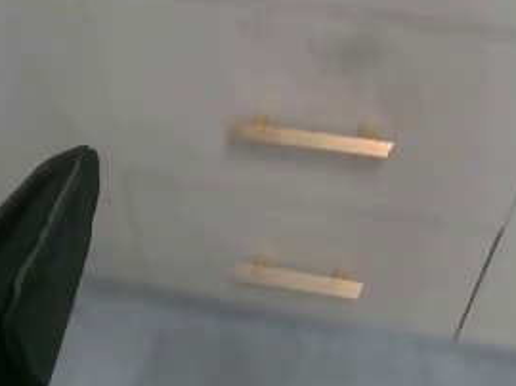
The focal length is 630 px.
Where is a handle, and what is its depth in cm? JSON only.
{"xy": [255, 272], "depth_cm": 75.2}
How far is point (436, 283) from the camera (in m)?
0.723
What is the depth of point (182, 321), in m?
0.872
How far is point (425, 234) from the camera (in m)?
0.665
